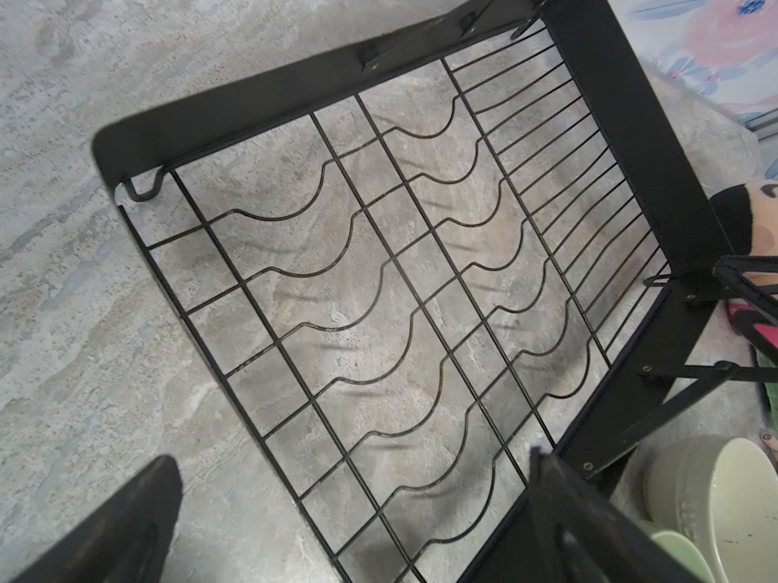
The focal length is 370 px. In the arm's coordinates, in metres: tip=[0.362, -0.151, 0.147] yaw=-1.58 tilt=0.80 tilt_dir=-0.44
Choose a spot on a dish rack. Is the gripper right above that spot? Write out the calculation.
Dish rack: pixel (426, 230)
Where the gripper would land: (267, 408)
Offset right in the picture ~ 0.106 m
Offset up in the picture ~ 0.111 m
Picture right, in the arm's axes = (cos(yaw), sin(yaw)) = (cos(-1.58), sin(-1.58)) = (-0.009, -1.000)
Picture up, in the arm's axes = (-sin(yaw), cos(yaw)) = (1.000, -0.009)
Move = offset right * picture right + offset up * picture up = 0.106 * (-0.009, -1.000) + 0.111 * (1.000, -0.009) = (0.110, -0.107) m
Goal = tip + move = (0.362, -0.151) + (0.110, -0.107) = (0.472, -0.258) m
Length of the move = sqrt(0.110**2 + (-0.107)**2) = 0.153 m
Lined up (within 0.02 m)? 0.153 >= 0.02, so no
